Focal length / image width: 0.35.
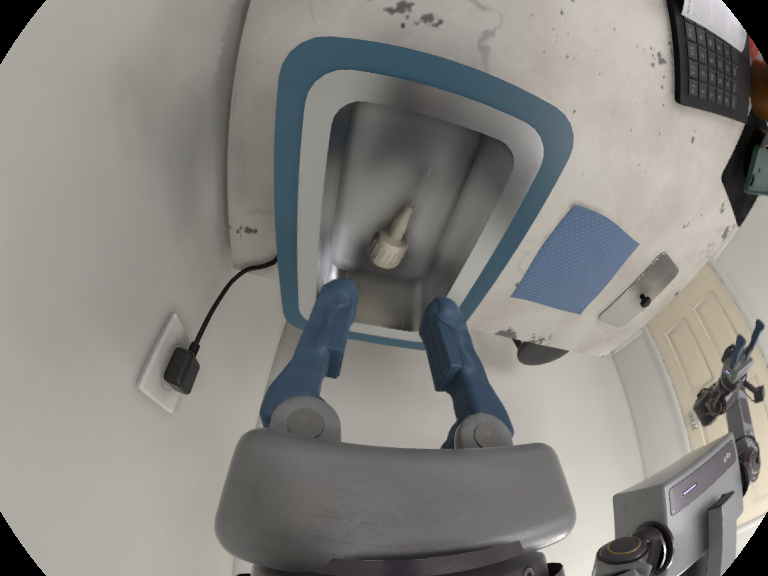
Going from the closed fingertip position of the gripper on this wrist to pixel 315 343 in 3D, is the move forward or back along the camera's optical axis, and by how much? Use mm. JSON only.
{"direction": "back", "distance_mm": 39}

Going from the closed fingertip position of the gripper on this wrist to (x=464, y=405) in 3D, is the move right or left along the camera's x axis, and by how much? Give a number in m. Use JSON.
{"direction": "right", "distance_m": 0.024}

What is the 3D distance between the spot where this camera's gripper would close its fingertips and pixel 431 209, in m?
0.088

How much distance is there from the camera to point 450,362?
9.0cm

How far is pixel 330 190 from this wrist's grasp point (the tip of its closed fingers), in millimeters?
72

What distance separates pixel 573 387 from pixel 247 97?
2000mm

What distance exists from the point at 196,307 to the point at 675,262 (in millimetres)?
692

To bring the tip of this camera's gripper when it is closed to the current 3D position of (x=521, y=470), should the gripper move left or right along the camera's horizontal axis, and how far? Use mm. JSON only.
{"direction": "right", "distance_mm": 26}

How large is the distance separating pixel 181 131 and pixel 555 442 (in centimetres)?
171.6

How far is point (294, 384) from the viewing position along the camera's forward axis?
69 millimetres

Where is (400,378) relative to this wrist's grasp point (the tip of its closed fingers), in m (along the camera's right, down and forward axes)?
(0.068, 0.376, 0.973)

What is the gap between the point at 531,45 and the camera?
0.395 ft

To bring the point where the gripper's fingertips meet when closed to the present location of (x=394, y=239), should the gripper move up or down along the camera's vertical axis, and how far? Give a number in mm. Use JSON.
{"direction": "up", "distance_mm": 42}

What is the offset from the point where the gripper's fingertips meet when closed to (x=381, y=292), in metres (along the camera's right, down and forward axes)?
(-0.005, -0.006, 0.090)

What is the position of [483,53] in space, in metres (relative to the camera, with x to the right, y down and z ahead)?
(0.073, -0.173, 0.134)

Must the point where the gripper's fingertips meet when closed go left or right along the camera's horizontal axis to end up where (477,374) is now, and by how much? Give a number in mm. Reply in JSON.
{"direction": "right", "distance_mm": 31}

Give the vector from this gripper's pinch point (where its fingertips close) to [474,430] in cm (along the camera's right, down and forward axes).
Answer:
(2.3, 3.0, -5.7)

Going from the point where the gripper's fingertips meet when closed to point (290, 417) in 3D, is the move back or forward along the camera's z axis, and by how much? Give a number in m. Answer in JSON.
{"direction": "back", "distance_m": 0.065}

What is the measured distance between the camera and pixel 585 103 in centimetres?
14.3

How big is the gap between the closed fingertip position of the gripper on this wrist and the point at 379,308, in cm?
7.9
